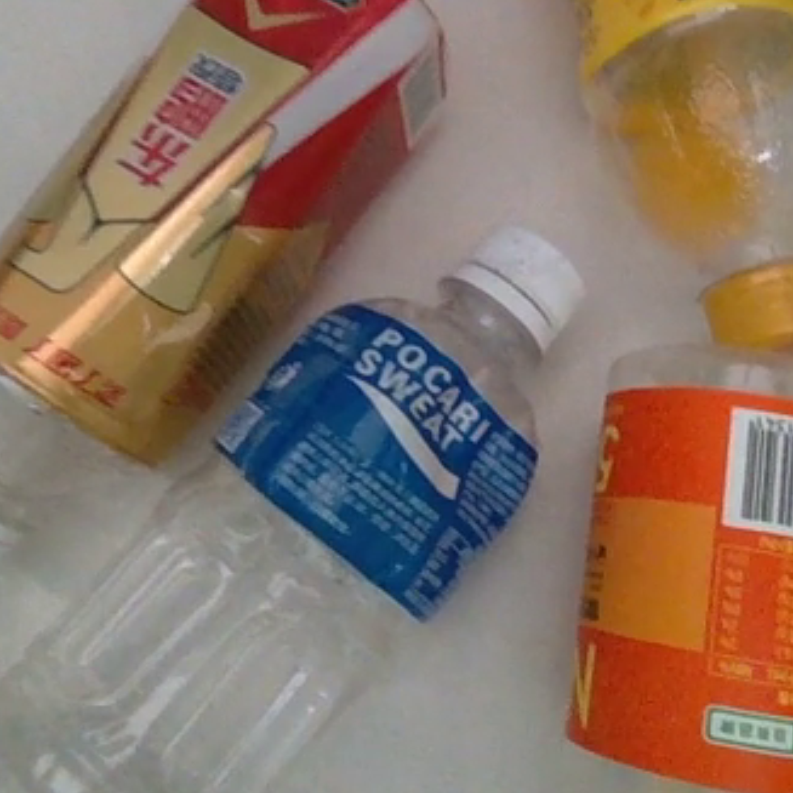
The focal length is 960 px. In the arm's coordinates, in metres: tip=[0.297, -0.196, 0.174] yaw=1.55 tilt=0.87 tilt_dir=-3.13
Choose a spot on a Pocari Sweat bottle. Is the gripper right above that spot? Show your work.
Pocari Sweat bottle: at (360, 474)
Going straight down, the gripper lands at: (460, 672)
Error right in the picture ≈ -0.019 m
Error up in the picture ≈ 0.037 m
Picture right, in the arm's axes = (cos(yaw), sin(yaw)) = (cos(1.55), sin(1.55)) = (0.021, 1.000)
Picture up, in the arm's axes = (-sin(yaw), cos(yaw)) = (-1.000, 0.021)
Move = error right · picture right + error up · picture up = -0.019 · (0.021, 1.000) + 0.037 · (-1.000, 0.021) = (-0.037, -0.018) m
New position = tip + move = (0.297, -0.196) + (-0.037, -0.018) = (0.260, -0.214) m
Length of the move = √((-0.037)² + (-0.018)²) = 0.041 m
Lined up (within 0.02 m)? 0.041 ≥ 0.02, so no
